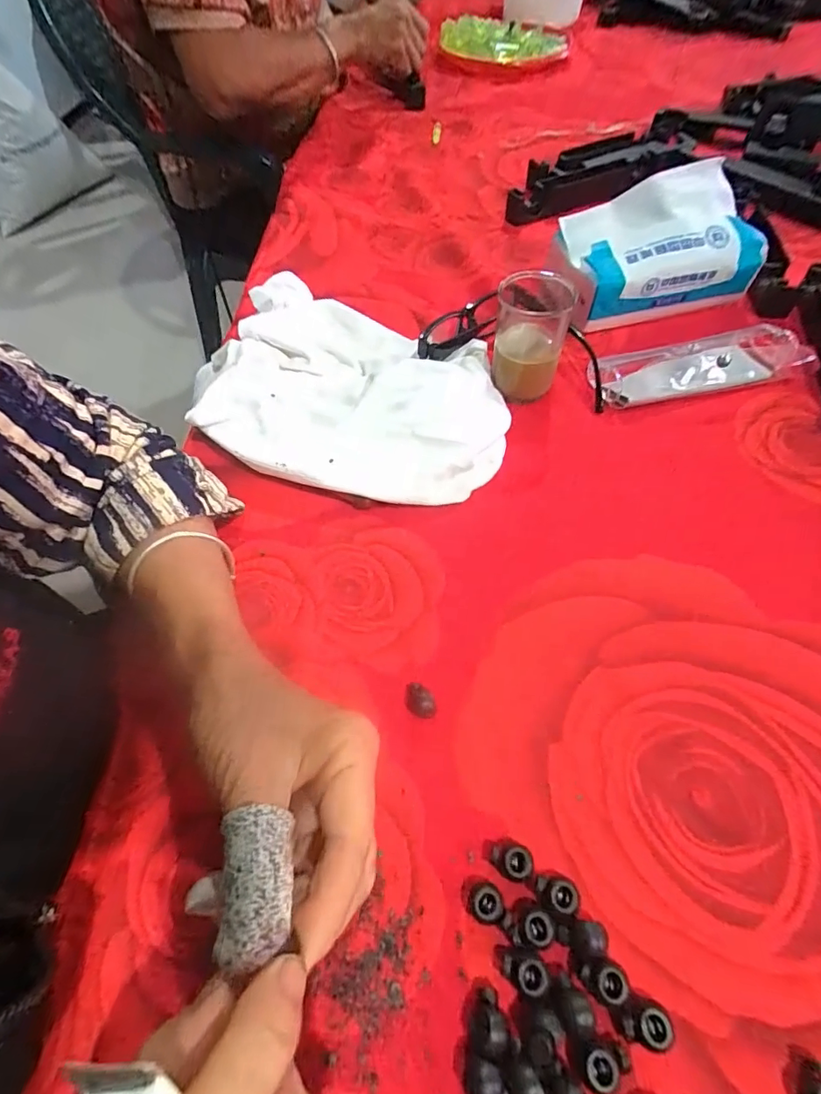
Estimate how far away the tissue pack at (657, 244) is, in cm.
42.1
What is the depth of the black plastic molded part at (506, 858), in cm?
22.6
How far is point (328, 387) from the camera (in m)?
0.349
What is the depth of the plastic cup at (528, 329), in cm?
37.2
